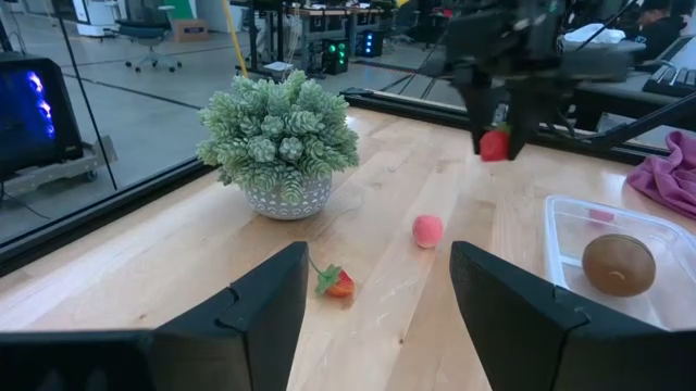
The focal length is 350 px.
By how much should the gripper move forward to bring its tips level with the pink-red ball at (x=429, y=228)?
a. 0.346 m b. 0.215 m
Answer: b
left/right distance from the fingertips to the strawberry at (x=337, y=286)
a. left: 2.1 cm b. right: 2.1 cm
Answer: a
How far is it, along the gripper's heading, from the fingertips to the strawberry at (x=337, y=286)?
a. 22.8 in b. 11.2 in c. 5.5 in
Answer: c
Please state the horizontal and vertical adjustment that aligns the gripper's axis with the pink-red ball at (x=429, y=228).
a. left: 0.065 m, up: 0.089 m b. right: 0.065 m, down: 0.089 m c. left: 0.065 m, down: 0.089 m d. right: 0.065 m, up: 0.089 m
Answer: b
